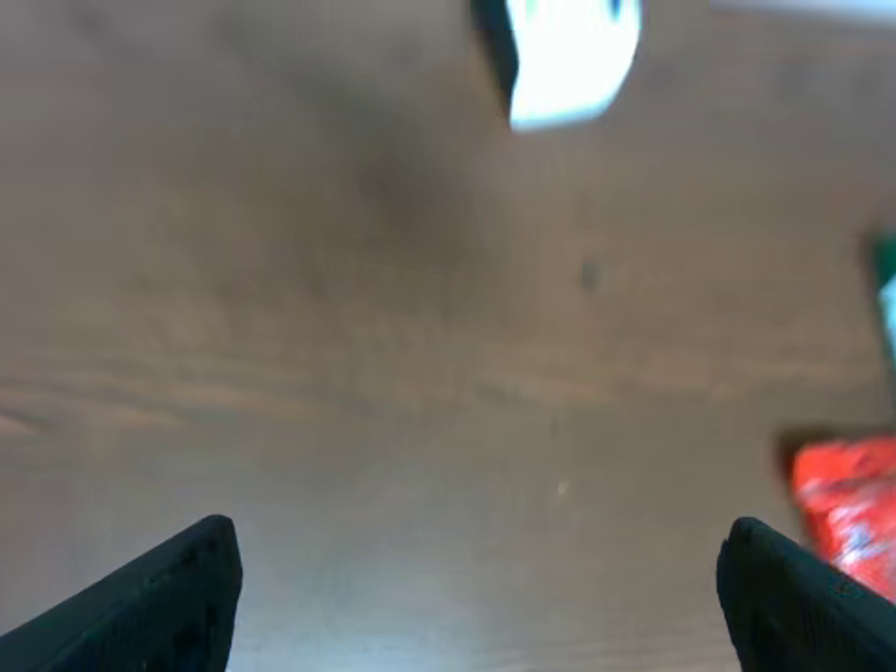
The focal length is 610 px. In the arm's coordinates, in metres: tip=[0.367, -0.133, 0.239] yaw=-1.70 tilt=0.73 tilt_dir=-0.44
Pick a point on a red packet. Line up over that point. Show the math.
Red packet: pixel (870, 493)
Spot straight below the gripper: (346, 498)
Error right in the picture: about 0.332 m
Error up in the picture: about 0.005 m
Picture right, in the arm's axes = (cos(yaw), sin(yaw)) = (cos(-1.70), sin(-1.70)) = (-0.129, -0.992)
Picture up, in the arm's axes = (-sin(yaw), cos(yaw)) = (0.992, -0.129)
Move = error right * picture right + error up * picture up = 0.332 * (-0.129, -0.992) + 0.005 * (0.992, -0.129) = (-0.038, -0.330) m
New position = tip + move = (0.367, -0.133) + (-0.038, -0.330) = (0.329, -0.463) m
Length of the move = sqrt((-0.038)^2 + (-0.330)^2) = 0.332 m
Lined up before the move (within 0.02 m)? 0.332 >= 0.02, so no
